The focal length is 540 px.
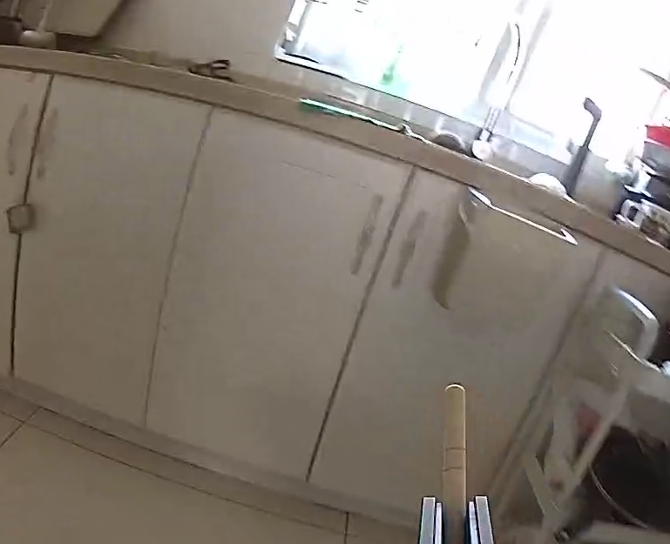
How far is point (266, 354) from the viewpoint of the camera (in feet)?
3.251

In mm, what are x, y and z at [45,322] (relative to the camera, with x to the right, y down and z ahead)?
(-623, 75, 1028)

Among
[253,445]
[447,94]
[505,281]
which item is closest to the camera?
[505,281]

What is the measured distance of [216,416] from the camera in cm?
104.1

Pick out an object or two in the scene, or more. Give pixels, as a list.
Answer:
- thin stick (454, 440)

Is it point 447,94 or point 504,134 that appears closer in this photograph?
point 504,134

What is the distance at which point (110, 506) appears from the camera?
0.918 m

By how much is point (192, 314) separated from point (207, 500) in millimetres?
385

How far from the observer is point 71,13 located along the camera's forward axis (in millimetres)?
1241

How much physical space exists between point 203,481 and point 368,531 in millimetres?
374

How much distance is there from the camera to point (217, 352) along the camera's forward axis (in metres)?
1.002

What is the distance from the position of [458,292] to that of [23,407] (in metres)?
1.017

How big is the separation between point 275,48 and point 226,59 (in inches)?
5.37

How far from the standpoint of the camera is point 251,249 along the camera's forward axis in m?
0.946

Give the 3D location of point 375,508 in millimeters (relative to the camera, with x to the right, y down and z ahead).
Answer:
(75, 501, 1063)

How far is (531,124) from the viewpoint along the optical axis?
1.389m

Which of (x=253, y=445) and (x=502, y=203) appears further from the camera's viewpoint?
(x=253, y=445)

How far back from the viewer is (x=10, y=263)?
1.002 meters
